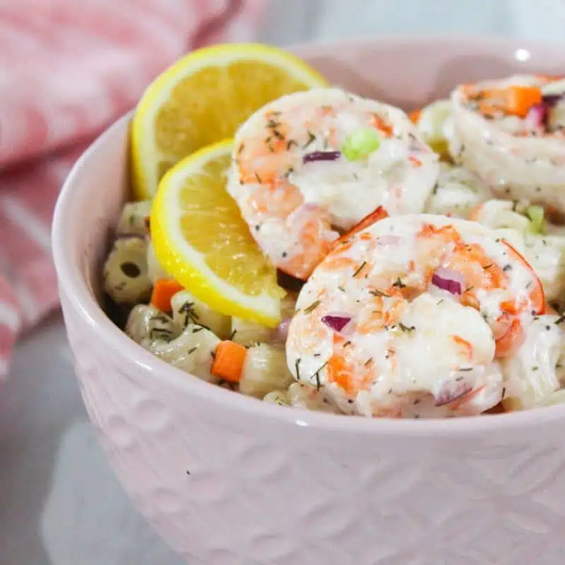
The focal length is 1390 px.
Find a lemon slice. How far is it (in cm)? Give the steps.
Location: (207, 102)
Opposite edges: (132, 152), (289, 54)
Size in the image = sqrt((289 - 132)**2 + (152 - 54)**2) = 185 px
Actual size ~ 4.2 cm
Distance from the camera = focal length * actual size / size in the image = 1390 * 4.2 / 185 = 31.6 cm
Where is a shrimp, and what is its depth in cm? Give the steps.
Location: (414, 318)
Opposite edges: (289, 357), (538, 280)
Size in the image = sqrt((538 - 289)**2 + (357 - 280)**2) = 261 px
Actual size ~ 4.7 cm
Distance from the camera = focal length * actual size / size in the image = 1390 * 4.7 / 261 = 25.0 cm
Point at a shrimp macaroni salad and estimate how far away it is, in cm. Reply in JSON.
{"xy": [428, 254], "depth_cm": 25.8}
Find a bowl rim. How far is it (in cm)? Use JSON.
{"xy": [433, 425], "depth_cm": 22.7}
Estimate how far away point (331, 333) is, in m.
0.248
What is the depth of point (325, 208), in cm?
27.8
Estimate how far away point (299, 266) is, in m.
0.276
